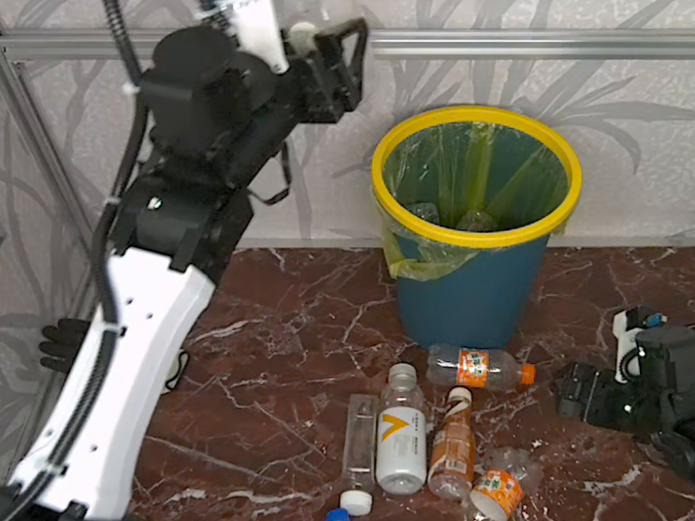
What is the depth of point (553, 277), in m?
1.20
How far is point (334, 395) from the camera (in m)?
1.03
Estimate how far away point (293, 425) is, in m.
1.01
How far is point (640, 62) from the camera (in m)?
1.02
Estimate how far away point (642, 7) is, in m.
0.96
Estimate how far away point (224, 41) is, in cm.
48.2
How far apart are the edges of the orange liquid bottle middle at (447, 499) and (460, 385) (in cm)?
17.2
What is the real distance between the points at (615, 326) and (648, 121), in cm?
44.5
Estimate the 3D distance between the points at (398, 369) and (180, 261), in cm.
58.9
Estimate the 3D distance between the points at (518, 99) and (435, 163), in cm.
17.5
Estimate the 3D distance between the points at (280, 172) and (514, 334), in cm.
59.8
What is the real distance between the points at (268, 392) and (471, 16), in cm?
62.1
